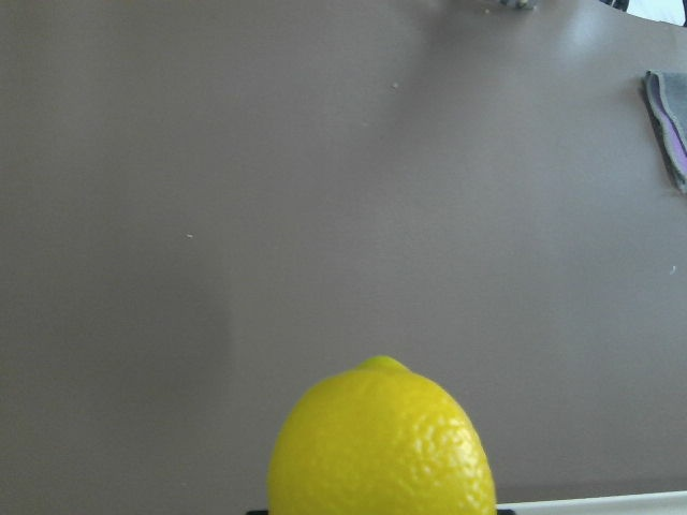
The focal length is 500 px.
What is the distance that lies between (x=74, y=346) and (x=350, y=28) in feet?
0.925

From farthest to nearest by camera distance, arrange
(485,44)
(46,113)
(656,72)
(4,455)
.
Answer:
(656,72), (485,44), (46,113), (4,455)

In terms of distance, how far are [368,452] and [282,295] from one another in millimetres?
184

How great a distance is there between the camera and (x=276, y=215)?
12.01 inches

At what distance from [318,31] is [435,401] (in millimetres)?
311

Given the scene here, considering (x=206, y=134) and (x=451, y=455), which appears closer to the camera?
(x=451, y=455)

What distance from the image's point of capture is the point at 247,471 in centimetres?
25.6

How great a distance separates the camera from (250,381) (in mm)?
270

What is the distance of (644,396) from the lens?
35.0 centimetres

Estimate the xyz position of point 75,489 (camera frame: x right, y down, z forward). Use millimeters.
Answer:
(-125, 107, 231)

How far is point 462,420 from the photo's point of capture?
0.124 m

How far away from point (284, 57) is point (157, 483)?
0.893ft

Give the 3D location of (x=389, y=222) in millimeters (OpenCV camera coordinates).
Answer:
(30, -25, 328)

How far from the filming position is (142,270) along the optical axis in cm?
27.1

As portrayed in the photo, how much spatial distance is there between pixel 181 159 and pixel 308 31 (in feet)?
0.453

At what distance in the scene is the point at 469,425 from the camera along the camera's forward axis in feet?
0.408

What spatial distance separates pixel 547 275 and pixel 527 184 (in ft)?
0.234

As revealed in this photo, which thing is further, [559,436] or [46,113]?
[559,436]

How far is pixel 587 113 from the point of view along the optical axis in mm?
421

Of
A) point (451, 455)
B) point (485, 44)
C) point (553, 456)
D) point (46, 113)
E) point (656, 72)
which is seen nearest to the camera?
point (451, 455)

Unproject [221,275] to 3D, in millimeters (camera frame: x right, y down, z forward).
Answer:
(-69, 8, 283)

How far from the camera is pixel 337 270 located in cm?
30.6
